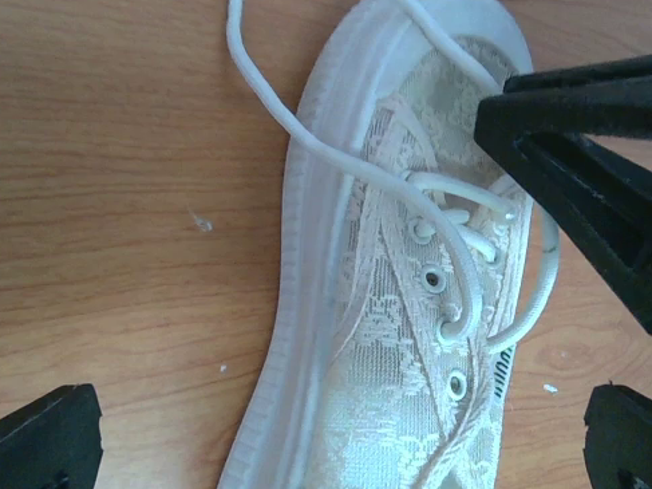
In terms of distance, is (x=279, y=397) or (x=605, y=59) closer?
(x=279, y=397)

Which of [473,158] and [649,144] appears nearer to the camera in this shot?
[473,158]

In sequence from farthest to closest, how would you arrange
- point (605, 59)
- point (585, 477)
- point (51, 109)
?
point (605, 59), point (585, 477), point (51, 109)

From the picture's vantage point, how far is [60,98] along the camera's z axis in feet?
0.533

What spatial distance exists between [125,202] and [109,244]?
0.014 meters

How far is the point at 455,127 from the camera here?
0.181 m

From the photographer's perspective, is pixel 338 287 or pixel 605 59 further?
pixel 605 59

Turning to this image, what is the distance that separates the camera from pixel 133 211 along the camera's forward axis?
0.171m

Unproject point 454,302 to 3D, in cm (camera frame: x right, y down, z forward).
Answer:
(3.8, 1.7, 15.6)

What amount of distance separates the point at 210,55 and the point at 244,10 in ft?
0.079

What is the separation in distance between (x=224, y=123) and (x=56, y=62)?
0.055 metres

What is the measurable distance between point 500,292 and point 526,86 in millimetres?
68

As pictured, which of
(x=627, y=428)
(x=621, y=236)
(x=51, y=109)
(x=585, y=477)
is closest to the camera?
(x=627, y=428)

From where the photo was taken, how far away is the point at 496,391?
164mm

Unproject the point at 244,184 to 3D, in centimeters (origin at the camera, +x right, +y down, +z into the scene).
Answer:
(-3.0, -2.2, 19.0)

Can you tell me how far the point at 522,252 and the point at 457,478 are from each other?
0.265 feet

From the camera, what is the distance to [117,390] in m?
0.166

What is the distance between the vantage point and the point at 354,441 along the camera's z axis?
0.138m

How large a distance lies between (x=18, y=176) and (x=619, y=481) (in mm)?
167

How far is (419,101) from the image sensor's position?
17.1cm

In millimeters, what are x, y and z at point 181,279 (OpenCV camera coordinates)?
(-49, 12, 178)

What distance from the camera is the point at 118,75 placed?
0.561 ft

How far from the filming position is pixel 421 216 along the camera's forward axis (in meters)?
0.152
